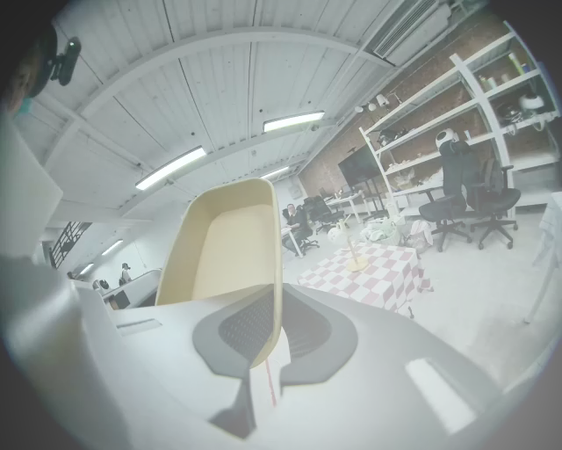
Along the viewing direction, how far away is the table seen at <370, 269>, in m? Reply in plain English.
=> Measured from the camera, the table seen at <370, 269> is 0.70 meters away.
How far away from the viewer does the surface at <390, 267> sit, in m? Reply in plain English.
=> The surface at <390, 267> is at a depth of 0.61 meters.
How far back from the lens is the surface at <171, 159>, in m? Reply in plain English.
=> From the lens, the surface at <171, 159> is about 1.88 meters away.
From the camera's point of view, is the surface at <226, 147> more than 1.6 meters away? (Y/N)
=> Y
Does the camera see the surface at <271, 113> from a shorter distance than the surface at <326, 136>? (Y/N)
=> Y
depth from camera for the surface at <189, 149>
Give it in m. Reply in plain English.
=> The camera sees the surface at <189, 149> at a depth of 1.94 meters.
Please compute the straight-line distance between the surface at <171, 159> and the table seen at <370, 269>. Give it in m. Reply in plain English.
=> In the real scene, the surface at <171, 159> and the table seen at <370, 269> are separated by 3.14 meters, point to point.
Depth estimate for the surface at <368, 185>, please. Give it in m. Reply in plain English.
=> From the viewpoint of this photo, the surface at <368, 185> is 2.86 meters away.
